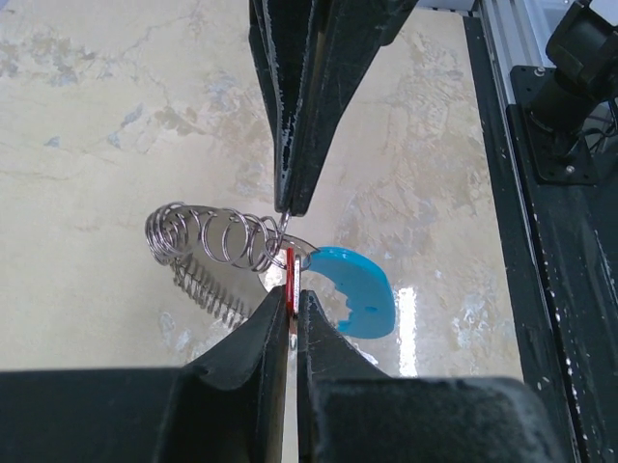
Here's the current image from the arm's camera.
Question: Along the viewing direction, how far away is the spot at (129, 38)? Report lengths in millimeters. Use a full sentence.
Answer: The spot at (129, 38) has a depth from the camera of 539 millimeters.

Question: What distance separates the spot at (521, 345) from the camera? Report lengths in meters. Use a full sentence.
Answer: The spot at (521, 345) lies at roughly 0.353 meters from the camera.

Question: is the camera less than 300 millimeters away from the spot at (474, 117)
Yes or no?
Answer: No.

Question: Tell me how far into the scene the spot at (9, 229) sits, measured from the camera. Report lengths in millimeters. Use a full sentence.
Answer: Along the camera's viewing axis, the spot at (9, 229) is 388 millimeters out.

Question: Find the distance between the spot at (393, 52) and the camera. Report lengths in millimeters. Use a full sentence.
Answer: From the lens, the spot at (393, 52) is about 546 millimeters away.

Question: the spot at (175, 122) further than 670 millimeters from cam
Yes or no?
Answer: No.

